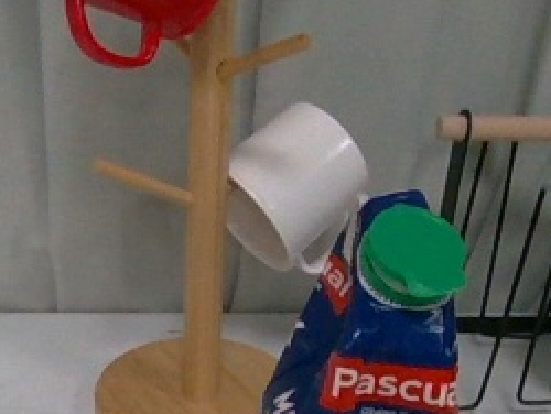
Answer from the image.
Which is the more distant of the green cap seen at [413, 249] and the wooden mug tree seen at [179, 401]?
the wooden mug tree
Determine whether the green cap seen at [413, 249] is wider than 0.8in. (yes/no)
yes
